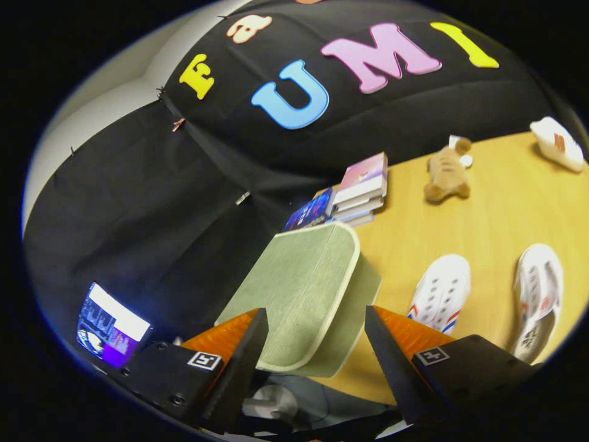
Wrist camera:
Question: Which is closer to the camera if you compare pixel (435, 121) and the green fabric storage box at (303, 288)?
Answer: green fabric storage box at (303, 288)

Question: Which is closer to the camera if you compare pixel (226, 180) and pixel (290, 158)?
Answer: pixel (290, 158)

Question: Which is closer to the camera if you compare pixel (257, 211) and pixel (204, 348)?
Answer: pixel (204, 348)

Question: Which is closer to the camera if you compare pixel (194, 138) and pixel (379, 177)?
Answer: pixel (379, 177)

